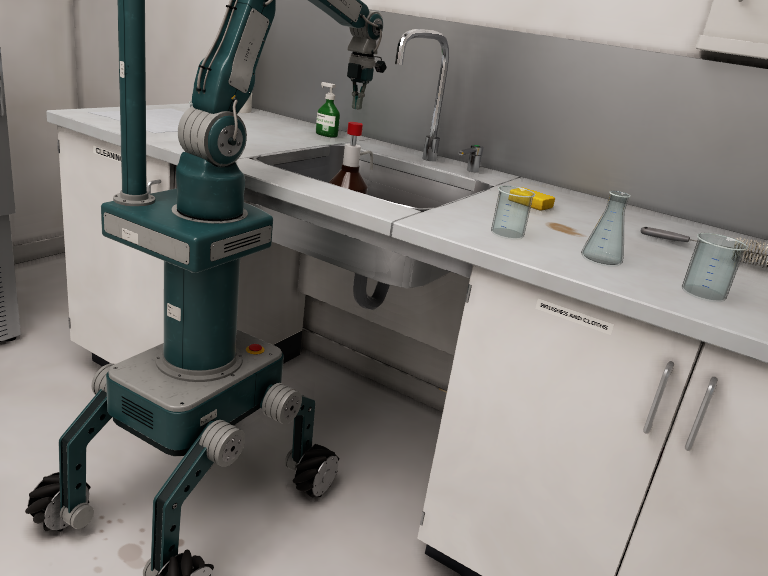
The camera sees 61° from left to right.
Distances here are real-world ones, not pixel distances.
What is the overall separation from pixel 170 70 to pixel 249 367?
160.2 cm

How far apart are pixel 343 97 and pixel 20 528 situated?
1.589 metres

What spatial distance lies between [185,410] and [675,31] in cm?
151.1

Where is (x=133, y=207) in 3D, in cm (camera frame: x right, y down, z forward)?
(-54.9, -17.6, 142.2)

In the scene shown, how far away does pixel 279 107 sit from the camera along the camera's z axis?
2.382 meters

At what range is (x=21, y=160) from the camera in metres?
2.885

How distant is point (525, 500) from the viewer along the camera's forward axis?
1412mm

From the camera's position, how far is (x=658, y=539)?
49.97 inches

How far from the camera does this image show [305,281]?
7.862 ft

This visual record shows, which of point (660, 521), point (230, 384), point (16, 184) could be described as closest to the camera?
point (660, 521)

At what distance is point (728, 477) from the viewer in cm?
116.5

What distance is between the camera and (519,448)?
1.385 meters

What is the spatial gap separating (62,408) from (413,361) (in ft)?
3.884

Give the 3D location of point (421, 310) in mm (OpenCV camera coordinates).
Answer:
(124, 75, 2153)

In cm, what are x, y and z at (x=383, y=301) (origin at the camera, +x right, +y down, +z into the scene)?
(-0.2, 4.6, 222.8)

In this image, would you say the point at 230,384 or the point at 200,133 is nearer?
the point at 200,133

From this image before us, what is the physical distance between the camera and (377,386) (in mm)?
2460

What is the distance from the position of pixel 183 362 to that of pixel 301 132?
0.950 metres

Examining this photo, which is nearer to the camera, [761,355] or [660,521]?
[761,355]

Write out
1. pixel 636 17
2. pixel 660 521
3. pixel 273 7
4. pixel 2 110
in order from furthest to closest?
pixel 2 110, pixel 636 17, pixel 273 7, pixel 660 521

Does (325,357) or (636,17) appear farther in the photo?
(325,357)

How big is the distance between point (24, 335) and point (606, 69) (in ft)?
7.282

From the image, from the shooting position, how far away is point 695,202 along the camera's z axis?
1721 millimetres
